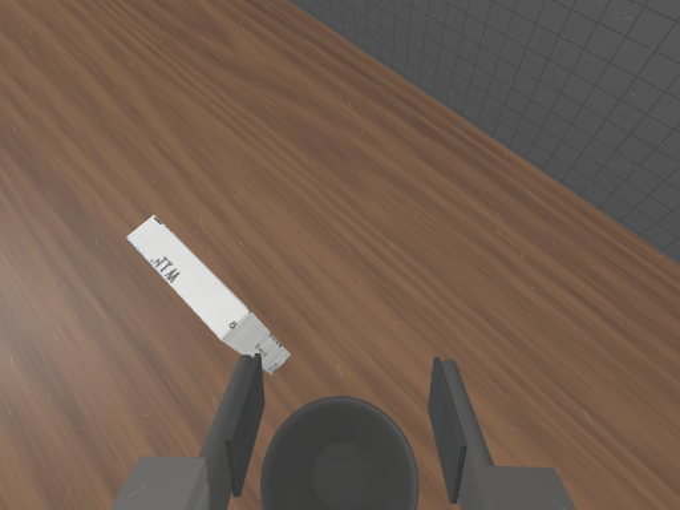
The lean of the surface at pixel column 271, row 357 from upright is 0°.
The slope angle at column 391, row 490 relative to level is 52°.
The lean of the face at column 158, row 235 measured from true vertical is 90°.
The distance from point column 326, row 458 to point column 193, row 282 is 13.5 centimetres.
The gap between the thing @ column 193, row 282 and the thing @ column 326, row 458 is 3.4 centimetres.
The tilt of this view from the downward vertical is 25°.
